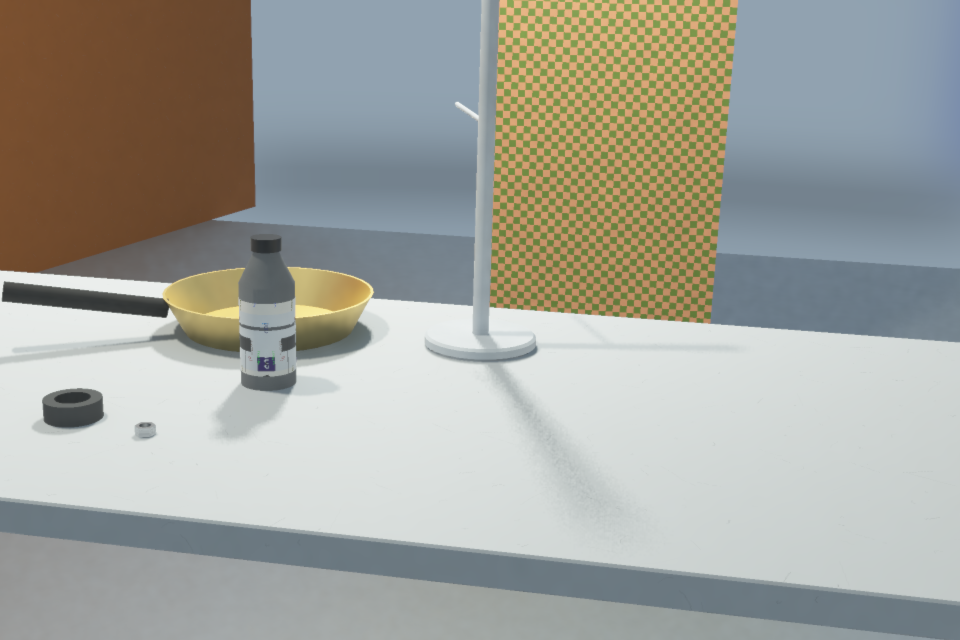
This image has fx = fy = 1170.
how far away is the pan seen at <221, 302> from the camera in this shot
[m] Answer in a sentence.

The camera is separated from the pan seen at <221, 302> by 1.43 m.

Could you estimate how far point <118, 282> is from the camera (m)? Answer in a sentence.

Judging by eye, point <118, 282> is 1.55 m from the camera.

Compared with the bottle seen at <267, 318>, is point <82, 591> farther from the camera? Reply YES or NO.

YES

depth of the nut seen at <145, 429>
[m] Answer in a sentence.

The distance from the camera to the nut seen at <145, 429> comes out to 1.03 m.

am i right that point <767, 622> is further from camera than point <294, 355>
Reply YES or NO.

YES

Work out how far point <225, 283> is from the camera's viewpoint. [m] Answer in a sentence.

The z-distance from the camera to point <225, 283> is 1.44 m.

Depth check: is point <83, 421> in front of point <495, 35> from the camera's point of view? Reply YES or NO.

YES

